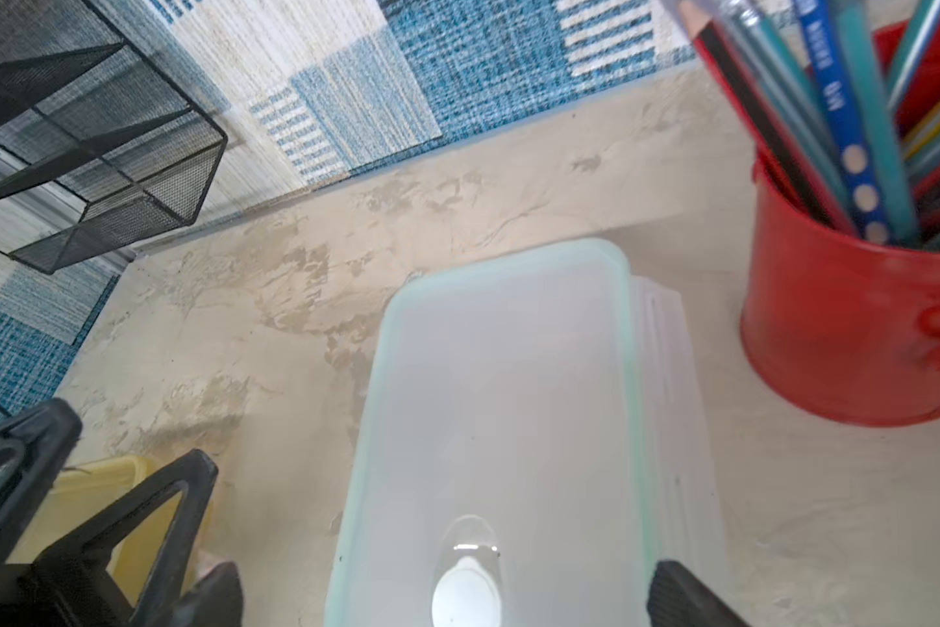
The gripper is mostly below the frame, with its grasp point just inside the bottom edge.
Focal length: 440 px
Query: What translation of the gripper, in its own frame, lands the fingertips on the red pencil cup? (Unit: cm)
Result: 14cm to the right / 3cm up / 7cm forward.
